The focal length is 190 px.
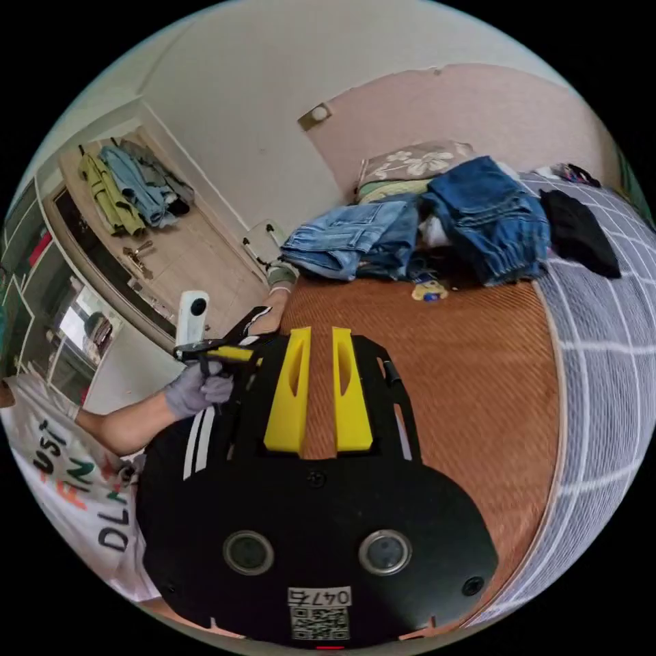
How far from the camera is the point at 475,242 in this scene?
27.2cm

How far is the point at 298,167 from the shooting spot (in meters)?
1.037

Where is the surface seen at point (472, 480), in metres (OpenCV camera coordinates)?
(0.198, 0.206, 0.173)

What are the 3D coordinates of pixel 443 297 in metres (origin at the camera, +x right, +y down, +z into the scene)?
(0.242, -0.074, 0.366)

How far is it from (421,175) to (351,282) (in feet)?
1.672

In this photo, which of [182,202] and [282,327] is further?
[182,202]

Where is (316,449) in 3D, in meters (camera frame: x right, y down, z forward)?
(-0.028, 0.219, 0.318)

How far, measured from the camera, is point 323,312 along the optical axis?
0.532m

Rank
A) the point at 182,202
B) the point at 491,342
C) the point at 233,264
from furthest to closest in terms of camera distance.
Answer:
1. the point at 233,264
2. the point at 182,202
3. the point at 491,342

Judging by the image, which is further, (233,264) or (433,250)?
(233,264)

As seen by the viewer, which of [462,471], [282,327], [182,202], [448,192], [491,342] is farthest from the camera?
[182,202]

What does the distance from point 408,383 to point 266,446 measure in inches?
11.80

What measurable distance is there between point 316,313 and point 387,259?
0.799ft

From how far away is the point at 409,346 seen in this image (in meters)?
0.349

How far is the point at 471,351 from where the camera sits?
27.7 cm

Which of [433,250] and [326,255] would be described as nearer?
[433,250]

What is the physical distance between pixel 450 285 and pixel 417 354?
188 millimetres

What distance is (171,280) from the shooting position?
1.041 m

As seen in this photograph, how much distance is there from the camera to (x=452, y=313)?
1.096 ft

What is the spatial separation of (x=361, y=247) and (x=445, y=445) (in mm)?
446

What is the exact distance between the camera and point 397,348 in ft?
1.178

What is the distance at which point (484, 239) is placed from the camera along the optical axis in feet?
0.865

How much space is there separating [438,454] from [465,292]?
0.319 m
